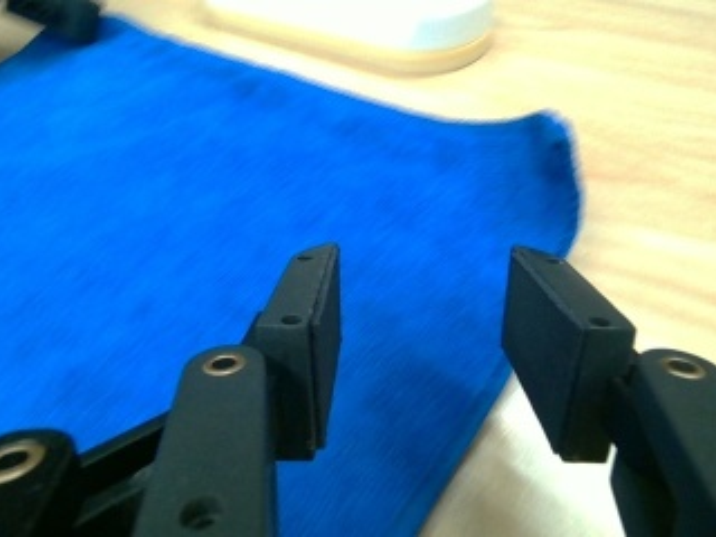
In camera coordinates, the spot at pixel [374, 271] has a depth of 6 in.
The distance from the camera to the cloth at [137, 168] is 8 in.
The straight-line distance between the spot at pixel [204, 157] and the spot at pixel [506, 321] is 6 in.
